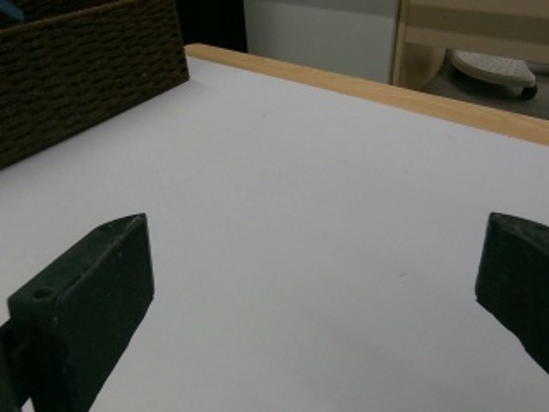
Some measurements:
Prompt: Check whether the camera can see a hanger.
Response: no

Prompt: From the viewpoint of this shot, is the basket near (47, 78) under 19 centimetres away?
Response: no

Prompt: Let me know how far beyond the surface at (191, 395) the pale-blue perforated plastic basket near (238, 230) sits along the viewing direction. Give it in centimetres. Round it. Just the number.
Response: not in view

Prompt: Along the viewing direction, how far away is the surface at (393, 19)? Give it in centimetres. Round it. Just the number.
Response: 133

